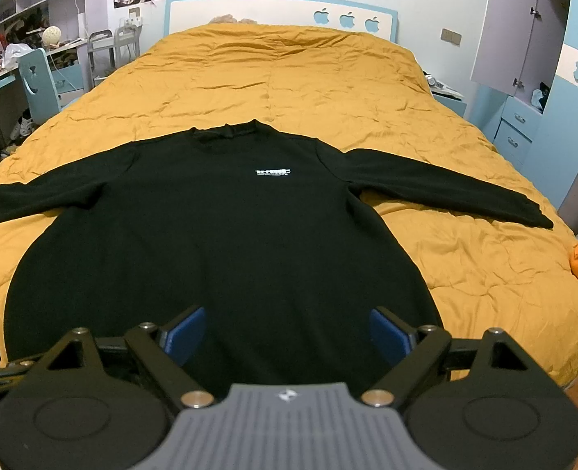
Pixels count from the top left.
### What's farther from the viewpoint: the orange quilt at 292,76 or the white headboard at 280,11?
the white headboard

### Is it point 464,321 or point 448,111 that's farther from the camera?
point 448,111

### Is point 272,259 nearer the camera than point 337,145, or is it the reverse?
point 272,259

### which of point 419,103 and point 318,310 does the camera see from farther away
point 419,103

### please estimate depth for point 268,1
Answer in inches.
61.9 in

